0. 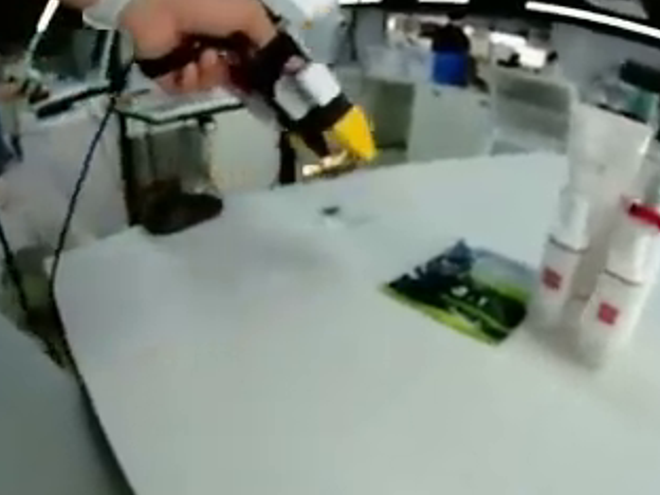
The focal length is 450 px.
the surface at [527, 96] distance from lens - 1.85 meters
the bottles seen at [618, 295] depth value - 0.26 meters
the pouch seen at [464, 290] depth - 0.38 meters
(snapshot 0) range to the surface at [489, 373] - 0.29 meters
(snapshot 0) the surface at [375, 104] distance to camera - 3.55 meters
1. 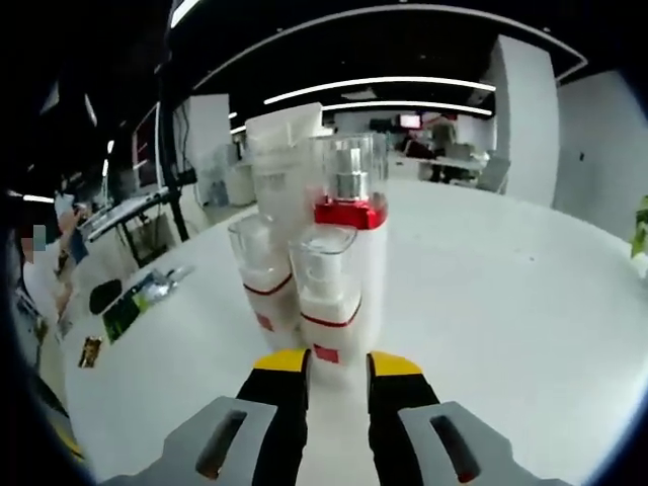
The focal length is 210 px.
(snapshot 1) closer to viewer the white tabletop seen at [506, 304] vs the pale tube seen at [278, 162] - The pale tube
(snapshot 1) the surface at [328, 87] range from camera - 3.69 meters
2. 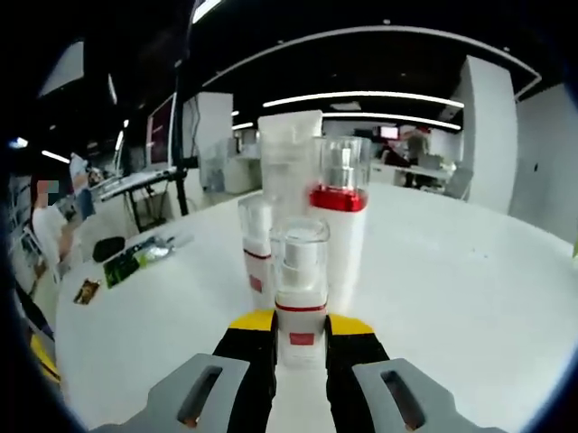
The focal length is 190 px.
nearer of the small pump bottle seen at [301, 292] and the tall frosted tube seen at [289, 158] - The small pump bottle
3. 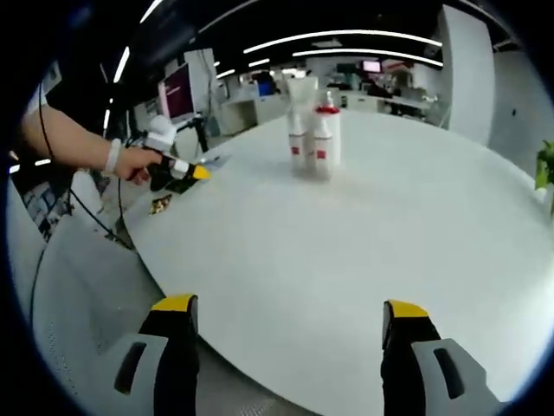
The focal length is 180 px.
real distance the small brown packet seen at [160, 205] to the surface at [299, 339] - 0.39 meters
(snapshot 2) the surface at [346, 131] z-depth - 4.53 meters
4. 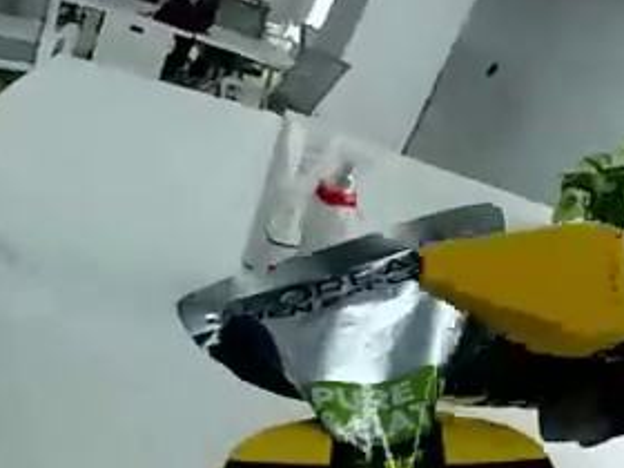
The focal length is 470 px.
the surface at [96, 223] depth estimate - 0.46 meters
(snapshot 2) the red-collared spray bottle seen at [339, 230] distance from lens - 0.12 meters
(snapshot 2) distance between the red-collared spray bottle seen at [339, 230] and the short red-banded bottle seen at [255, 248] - 0.06 meters
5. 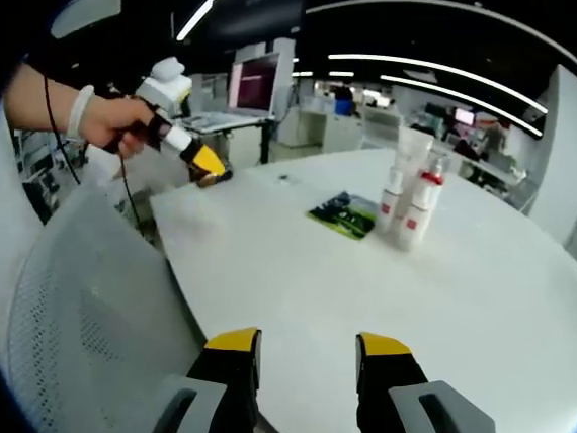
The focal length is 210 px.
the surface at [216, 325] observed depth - 0.20 meters
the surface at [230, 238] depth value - 0.33 meters
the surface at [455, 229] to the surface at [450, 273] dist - 0.18 meters
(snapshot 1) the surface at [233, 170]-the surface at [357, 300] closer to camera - The surface at [357, 300]
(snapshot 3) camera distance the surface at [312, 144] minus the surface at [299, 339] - 0.16 meters
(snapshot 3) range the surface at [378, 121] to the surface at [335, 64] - 4.68 meters
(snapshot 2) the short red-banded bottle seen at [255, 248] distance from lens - 0.14 meters
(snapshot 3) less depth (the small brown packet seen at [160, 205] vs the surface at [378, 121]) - The small brown packet seen at [160, 205]
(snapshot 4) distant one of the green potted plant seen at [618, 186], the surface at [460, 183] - The surface at [460, 183]
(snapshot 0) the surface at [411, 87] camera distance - 3.45 meters
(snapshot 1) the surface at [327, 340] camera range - 0.11 meters
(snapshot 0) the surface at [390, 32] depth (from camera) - 4.76 meters
